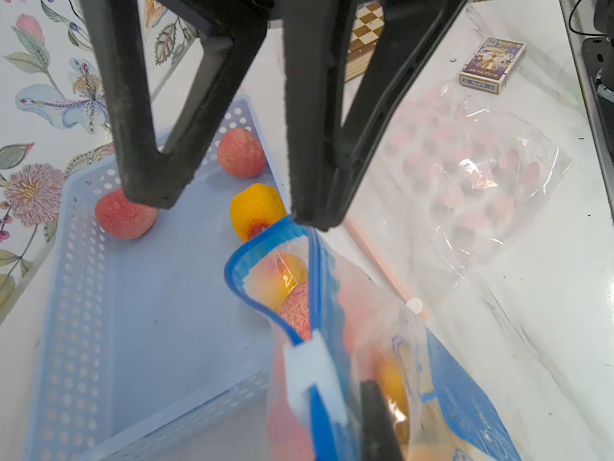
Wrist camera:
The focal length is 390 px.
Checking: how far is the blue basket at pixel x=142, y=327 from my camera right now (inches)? 18.7 in
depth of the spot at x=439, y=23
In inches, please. 3.8 in
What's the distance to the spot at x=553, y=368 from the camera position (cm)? 31.5 cm
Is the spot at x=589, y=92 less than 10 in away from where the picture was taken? no
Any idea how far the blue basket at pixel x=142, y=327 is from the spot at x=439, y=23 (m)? 0.459 m
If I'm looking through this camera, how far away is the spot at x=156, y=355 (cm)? 45.1 cm
